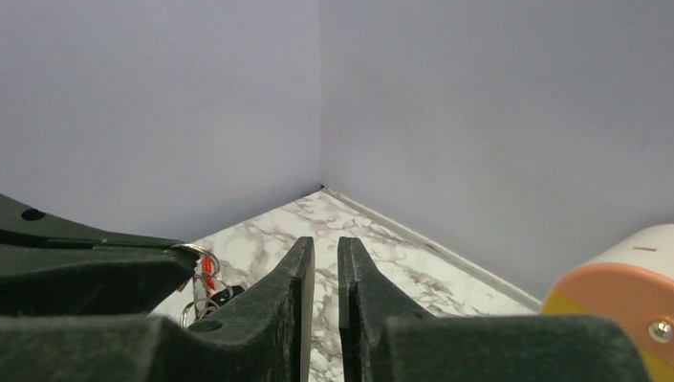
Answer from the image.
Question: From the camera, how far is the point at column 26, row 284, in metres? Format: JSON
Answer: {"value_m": 0.177}

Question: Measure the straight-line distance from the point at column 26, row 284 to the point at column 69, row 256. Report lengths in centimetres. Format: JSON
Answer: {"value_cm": 2.2}

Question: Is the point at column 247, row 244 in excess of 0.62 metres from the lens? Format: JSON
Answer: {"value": true}

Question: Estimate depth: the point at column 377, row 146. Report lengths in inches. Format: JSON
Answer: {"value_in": 35.2}

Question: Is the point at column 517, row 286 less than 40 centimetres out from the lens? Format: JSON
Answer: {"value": false}

